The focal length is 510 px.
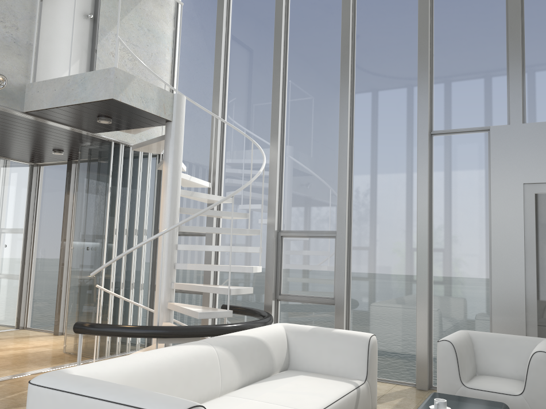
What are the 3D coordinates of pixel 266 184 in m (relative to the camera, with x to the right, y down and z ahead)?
(-0.08, -0.25, 6.45)

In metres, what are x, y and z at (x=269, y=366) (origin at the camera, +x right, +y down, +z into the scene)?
(-0.03, 1.27, 3.99)

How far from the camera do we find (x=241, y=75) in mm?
6815

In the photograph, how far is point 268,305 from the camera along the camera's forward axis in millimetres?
6127

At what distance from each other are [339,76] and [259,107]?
1124 mm

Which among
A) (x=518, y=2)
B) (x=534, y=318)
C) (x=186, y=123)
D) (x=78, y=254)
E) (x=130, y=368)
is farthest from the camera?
(x=186, y=123)

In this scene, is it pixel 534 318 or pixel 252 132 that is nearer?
pixel 534 318

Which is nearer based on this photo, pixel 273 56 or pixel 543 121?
pixel 543 121

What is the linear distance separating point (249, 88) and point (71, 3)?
2320 mm

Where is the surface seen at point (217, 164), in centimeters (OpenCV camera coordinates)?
(-73, -53, 675)

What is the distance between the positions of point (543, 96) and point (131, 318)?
5.45 metres

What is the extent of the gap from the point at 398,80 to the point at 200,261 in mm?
3413

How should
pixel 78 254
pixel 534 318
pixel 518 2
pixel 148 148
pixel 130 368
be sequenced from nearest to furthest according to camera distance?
pixel 130 368, pixel 534 318, pixel 518 2, pixel 148 148, pixel 78 254

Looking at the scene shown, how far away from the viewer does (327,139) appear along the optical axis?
6.12 metres

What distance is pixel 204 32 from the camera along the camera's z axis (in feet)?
23.6

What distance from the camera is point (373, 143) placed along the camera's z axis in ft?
19.1

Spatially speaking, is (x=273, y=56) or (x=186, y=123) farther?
(x=186, y=123)

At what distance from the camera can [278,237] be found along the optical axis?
20.5 feet

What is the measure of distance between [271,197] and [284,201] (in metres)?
0.18

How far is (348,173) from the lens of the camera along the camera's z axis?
5877 mm

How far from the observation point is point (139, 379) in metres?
2.78

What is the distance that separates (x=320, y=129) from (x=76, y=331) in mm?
3523

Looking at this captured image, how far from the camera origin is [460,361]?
3956 millimetres
